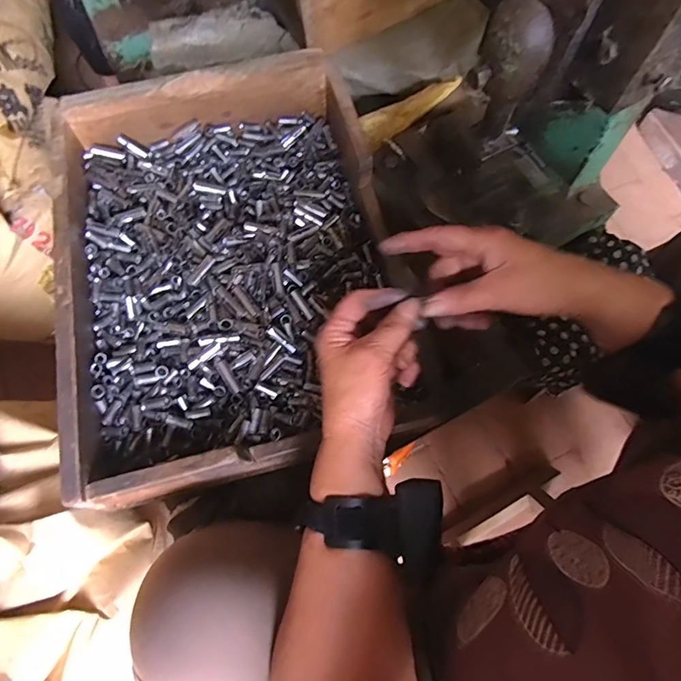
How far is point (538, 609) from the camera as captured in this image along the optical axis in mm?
308

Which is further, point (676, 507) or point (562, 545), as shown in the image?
point (562, 545)

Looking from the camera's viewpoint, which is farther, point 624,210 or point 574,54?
point 624,210

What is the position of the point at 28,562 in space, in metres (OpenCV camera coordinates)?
(-0.292, 0.207, 0.423)

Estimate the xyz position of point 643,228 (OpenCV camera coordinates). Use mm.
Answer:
(622, -233, 1040)

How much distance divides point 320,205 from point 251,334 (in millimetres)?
192

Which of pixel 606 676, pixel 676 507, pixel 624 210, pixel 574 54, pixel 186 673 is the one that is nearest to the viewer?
pixel 606 676

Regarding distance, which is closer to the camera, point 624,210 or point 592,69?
point 592,69

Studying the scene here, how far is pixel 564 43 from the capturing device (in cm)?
37.7

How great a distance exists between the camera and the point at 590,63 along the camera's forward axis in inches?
14.60

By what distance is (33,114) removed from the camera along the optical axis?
72.5 cm

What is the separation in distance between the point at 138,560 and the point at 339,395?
31.3 centimetres

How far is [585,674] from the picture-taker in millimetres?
260

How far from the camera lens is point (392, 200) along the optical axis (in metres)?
0.583

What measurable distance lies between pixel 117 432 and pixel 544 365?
1.505 ft

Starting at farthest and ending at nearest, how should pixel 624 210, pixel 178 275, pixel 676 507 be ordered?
pixel 624 210, pixel 178 275, pixel 676 507

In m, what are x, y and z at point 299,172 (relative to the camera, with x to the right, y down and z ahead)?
(-0.053, -0.209, 0.594)

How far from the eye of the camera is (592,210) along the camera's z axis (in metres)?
0.574

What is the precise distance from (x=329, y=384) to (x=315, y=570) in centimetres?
13.2

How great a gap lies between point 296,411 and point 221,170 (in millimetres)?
326

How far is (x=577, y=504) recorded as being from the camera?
39.0cm

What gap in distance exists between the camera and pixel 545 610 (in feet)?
1.003

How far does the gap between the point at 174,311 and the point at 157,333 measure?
3.1cm
